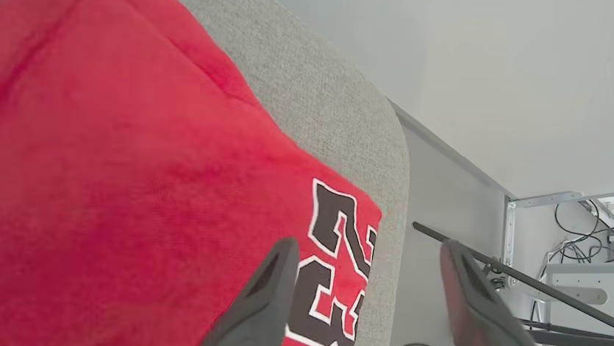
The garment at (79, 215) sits 7 inches from the camera.
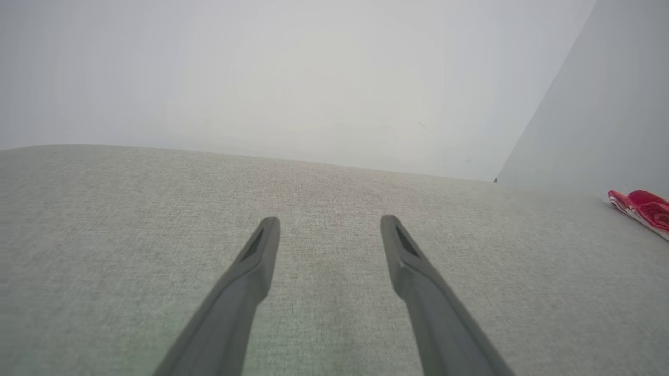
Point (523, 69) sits 19 inches from the camera.
